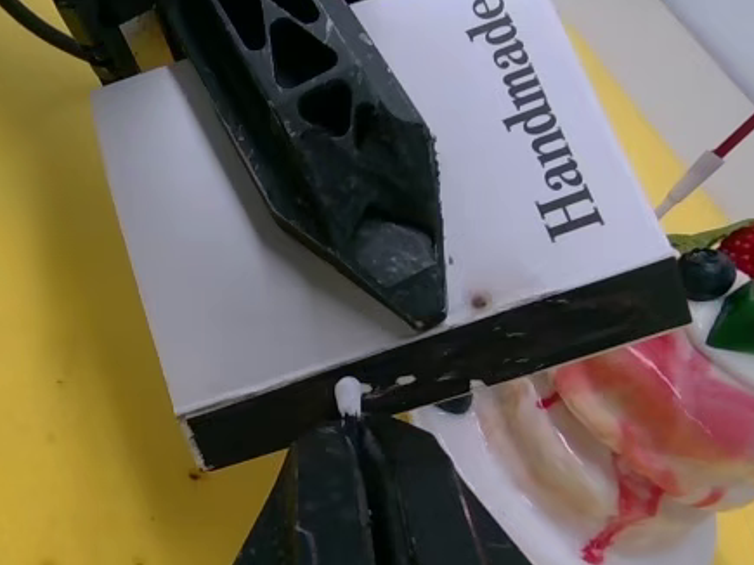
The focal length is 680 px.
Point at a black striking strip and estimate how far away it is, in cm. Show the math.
Location: (623, 309)
Endpoints: (196, 446), (680, 290)
Size in pixels = √((680 − 196)² + (446 − 290)²) = 509 px
Actual size ≈ 8.1 cm
Depth = focal length × actual size / size in pixels = 680 × 8.1 / 509 = 10.8 cm
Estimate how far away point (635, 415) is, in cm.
16.8
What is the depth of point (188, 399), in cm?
10.8
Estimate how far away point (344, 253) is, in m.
0.104
